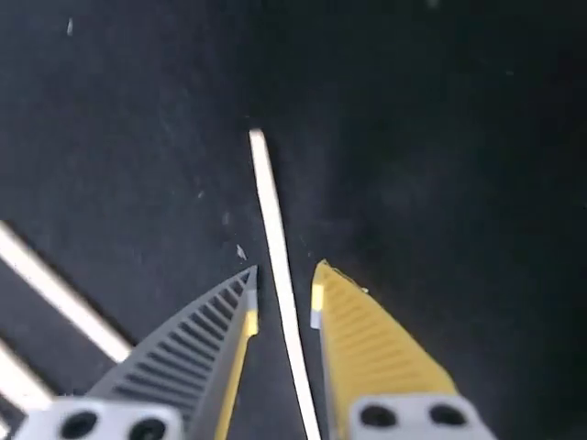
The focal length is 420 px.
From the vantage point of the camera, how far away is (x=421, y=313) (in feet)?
0.521

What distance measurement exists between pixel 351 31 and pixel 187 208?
0.234 ft

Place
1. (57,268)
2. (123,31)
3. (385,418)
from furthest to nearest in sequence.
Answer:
(57,268) > (123,31) > (385,418)

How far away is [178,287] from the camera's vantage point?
0.486 feet

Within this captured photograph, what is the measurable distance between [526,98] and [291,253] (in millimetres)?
85

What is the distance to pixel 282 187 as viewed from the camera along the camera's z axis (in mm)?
131

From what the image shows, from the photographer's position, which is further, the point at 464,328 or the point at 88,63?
the point at 464,328

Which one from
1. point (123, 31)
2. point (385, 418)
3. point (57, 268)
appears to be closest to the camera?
point (385, 418)

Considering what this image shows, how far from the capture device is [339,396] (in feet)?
0.268

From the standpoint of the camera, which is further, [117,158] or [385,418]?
[117,158]

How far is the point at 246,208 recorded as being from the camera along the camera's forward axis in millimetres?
134

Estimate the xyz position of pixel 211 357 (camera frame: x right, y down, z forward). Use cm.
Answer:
(-1.6, 3.2, 9.3)

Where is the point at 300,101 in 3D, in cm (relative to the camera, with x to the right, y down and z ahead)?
(0.5, -3.2, 11.9)

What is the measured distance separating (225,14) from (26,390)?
0.165 metres

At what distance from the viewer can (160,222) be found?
0.445ft

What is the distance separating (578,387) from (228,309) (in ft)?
0.574

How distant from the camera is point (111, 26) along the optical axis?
0.109 m

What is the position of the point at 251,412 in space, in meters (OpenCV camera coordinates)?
(-0.014, 0.087, 0.184)

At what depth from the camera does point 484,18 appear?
111mm

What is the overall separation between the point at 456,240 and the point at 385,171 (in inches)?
1.49

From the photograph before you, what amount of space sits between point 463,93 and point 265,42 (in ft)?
0.191

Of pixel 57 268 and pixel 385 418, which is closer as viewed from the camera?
pixel 385 418

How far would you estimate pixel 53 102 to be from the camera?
11.7cm
